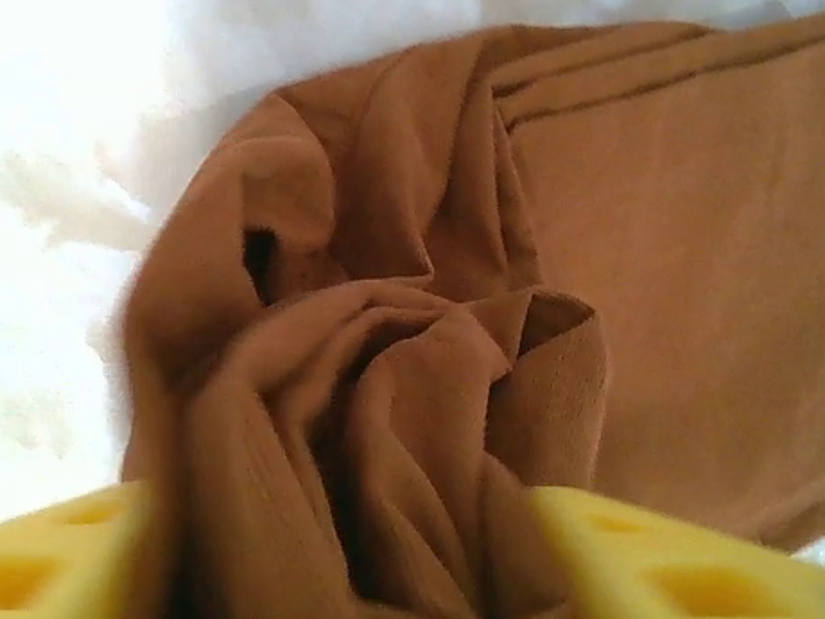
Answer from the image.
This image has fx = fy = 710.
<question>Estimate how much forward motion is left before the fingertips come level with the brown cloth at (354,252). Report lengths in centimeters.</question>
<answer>9.4</answer>
